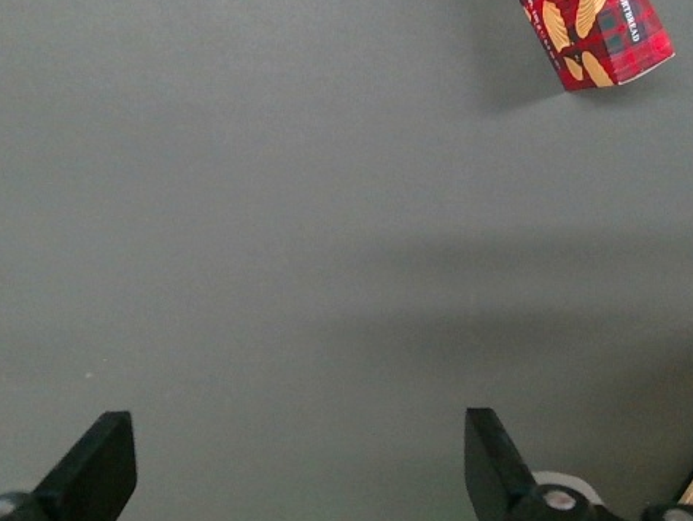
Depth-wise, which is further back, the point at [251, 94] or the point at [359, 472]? the point at [359, 472]
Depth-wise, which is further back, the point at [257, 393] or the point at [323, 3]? the point at [257, 393]
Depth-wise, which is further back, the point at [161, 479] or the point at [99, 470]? the point at [161, 479]
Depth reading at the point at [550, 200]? 19.7 inches
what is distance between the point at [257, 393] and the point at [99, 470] 17.5 inches
